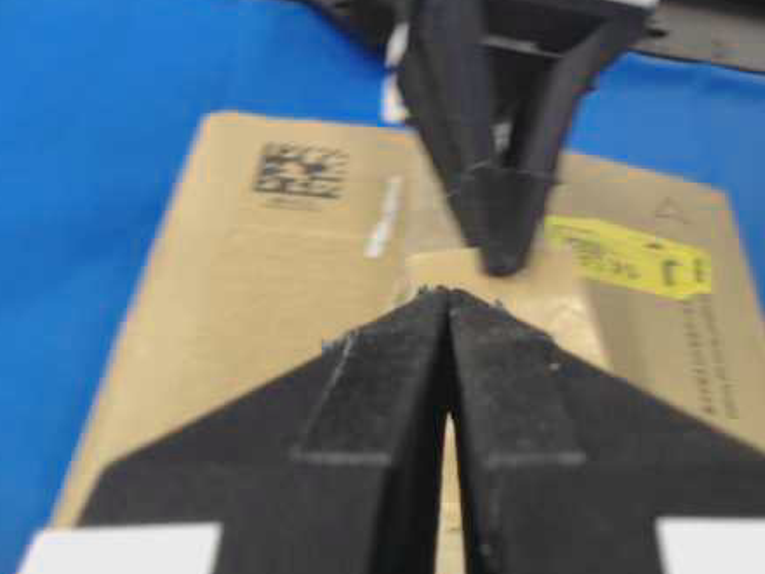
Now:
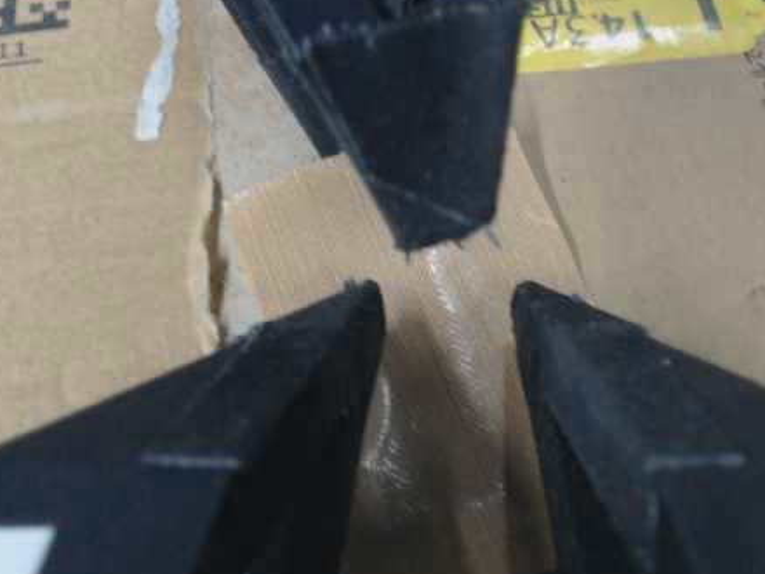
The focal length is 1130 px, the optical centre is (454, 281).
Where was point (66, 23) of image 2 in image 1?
[336, 197]
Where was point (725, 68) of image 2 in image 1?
[670, 304]
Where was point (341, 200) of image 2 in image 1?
hidden
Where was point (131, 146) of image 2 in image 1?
[362, 258]
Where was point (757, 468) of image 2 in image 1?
on the gripper
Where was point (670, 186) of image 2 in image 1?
[629, 346]
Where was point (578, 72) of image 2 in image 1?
[594, 286]
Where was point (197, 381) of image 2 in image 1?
on the gripper
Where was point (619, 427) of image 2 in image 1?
on the gripper
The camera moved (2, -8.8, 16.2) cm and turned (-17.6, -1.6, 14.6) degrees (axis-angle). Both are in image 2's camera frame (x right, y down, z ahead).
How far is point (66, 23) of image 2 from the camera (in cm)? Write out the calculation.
In image 1: (336, 197)
Lens distortion: small
Without the rotation = (336, 197) rotated by (17.6, 1.6, -14.6) degrees = (296, -135)
Disparity in x = 296 - 66 = 230 px
Pixels from centre = 296 - 454 = -158 px
Depth = (focal length * move right - pixels from centre * move ahead) / disparity = (1130 * 2 - (-158) * 16.2) / 230 = (2260 - (-2559.6)) / 230 = 4819.6 / 230 = 21.0 cm
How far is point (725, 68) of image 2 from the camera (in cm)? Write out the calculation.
In image 1: (670, 304)
Lens distortion: small
Without the rotation = (670, 304) rotated by (17.6, 1.6, -14.6) degrees = (667, -113)
Disparity in y = -113 - 68 = -181 px
Pixels from centre = -113 - 281 = -394 px
Depth = (focal length * move down - pixels from centre * move ahead) / disparity = (1130 * (-8.8) - (-394) * 16.2) / (-181) = (-9944 - (-6382.8)) / (-181) = -3561.2 / (-181) = 19.7 cm
